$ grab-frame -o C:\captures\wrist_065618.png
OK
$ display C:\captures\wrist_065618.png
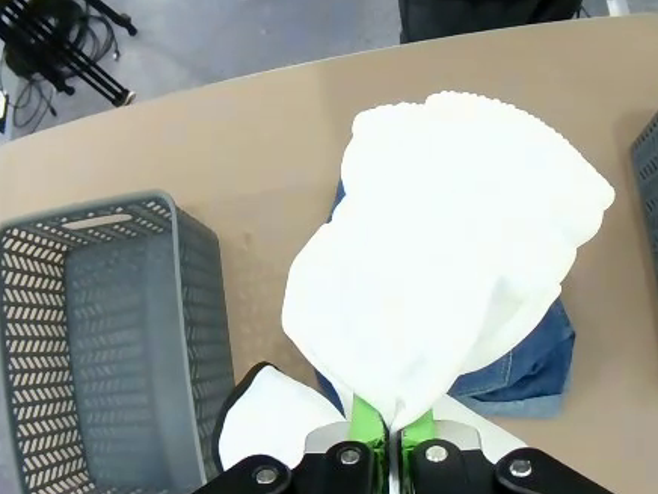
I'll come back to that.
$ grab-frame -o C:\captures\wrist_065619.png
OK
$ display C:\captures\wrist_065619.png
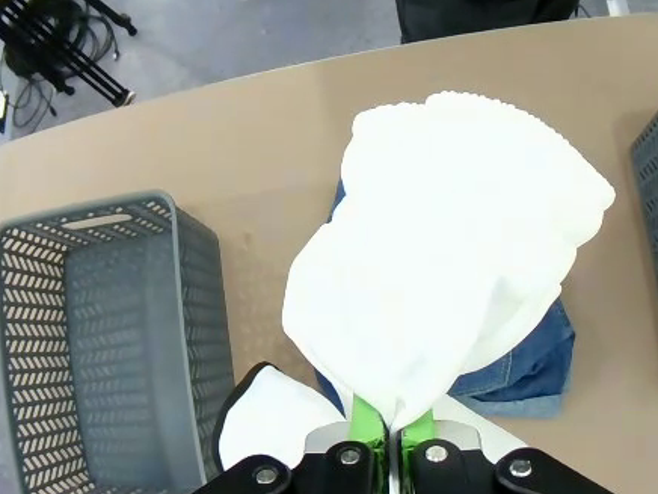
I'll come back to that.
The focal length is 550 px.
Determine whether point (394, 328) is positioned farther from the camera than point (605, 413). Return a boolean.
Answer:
false
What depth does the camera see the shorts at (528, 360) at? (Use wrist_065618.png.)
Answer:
~46.2 centimetres
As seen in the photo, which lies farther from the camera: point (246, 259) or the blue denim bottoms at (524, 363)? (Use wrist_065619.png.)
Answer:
point (246, 259)
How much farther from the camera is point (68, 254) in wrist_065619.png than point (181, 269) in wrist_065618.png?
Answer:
14.8 centimetres
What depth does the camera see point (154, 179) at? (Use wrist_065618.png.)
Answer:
~60.8 centimetres
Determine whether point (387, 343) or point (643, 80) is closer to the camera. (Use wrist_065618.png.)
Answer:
point (387, 343)
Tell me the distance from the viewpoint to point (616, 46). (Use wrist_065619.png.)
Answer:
~53.5 centimetres
